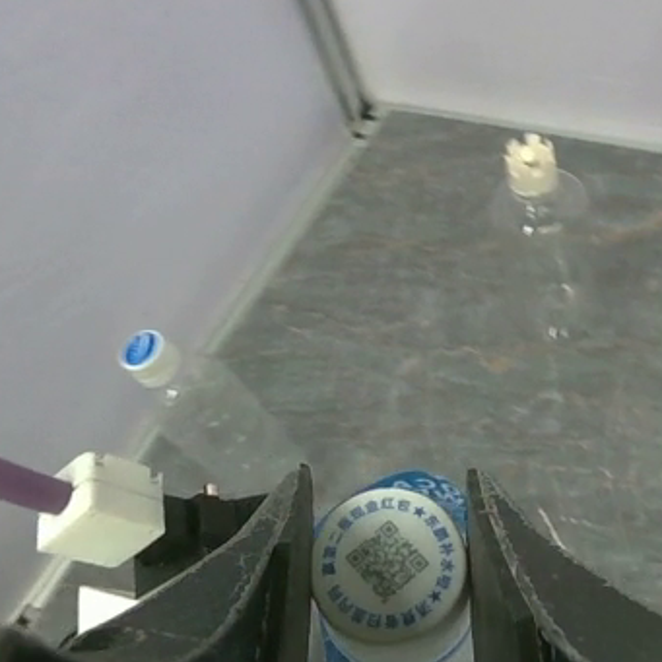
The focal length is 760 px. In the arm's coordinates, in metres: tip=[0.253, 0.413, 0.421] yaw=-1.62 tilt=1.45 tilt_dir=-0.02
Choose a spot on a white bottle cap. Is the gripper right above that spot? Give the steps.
White bottle cap: pixel (391, 548)
Spot straight below the gripper: (392, 490)
Gap right in the picture ≈ 0.002 m
Gap up in the picture ≈ -0.016 m
Picture right, in the arm's axes = (cos(yaw), sin(yaw)) = (cos(-1.62), sin(-1.62)) = (-0.049, -0.999)
Picture up, in the arm's axes = (-sin(yaw), cos(yaw)) = (0.999, -0.049)
Move = gap right × picture right + gap up × picture up = 0.002 × (-0.049, -0.999) + (-0.016) × (0.999, -0.049) = (-0.016, -0.001) m
New position = tip + move = (0.253, 0.413) + (-0.016, -0.001) = (0.237, 0.412) m
Distance to move = √((-0.016)² + (-0.001)²) = 0.016 m
Lined up (within 0.02 m)? 0.016 < 0.02, so yes
